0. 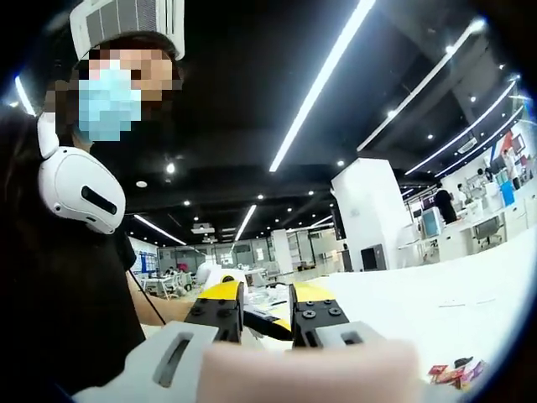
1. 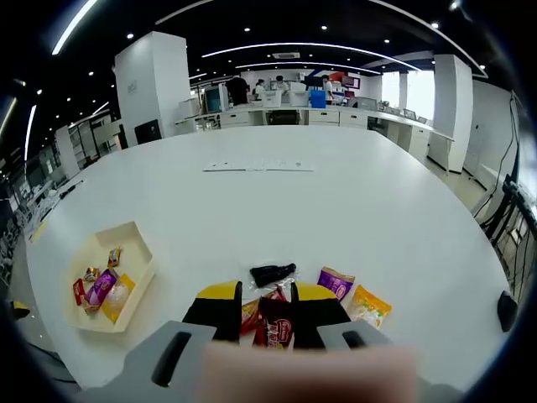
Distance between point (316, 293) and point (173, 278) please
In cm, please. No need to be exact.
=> About 19 cm
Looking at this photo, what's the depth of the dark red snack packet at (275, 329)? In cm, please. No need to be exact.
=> About 11 cm
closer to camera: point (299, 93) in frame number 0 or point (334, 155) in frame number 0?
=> Point (299, 93) in frame number 0
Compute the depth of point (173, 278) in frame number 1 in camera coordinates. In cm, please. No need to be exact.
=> About 19 cm
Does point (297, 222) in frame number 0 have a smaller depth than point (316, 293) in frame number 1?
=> No
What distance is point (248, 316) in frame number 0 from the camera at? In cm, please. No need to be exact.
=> About 23 cm
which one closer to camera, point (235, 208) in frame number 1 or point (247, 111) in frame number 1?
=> Point (235, 208) in frame number 1
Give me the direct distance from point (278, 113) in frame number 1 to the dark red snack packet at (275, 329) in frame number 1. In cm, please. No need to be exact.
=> About 336 cm
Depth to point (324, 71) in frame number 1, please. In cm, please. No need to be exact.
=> About 548 cm
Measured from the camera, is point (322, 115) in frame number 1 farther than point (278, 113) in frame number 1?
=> No
